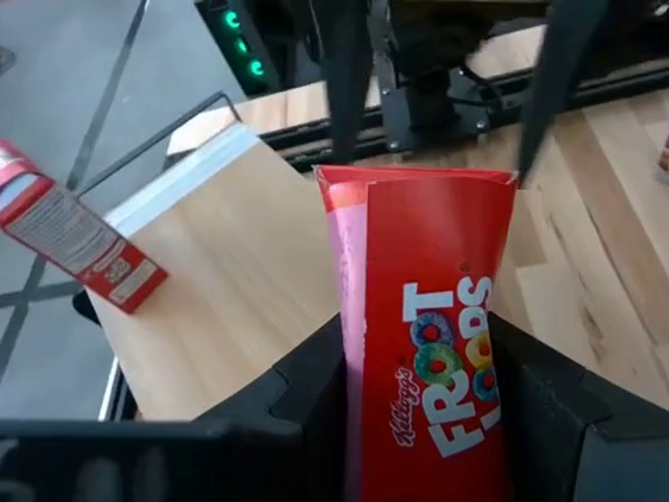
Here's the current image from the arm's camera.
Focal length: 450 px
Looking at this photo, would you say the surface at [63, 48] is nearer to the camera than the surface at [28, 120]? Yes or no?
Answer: No
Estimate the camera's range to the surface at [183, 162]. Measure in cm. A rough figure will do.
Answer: 45
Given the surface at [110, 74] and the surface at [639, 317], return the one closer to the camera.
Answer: surface at [639, 317]
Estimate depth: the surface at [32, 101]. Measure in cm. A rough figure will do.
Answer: 289
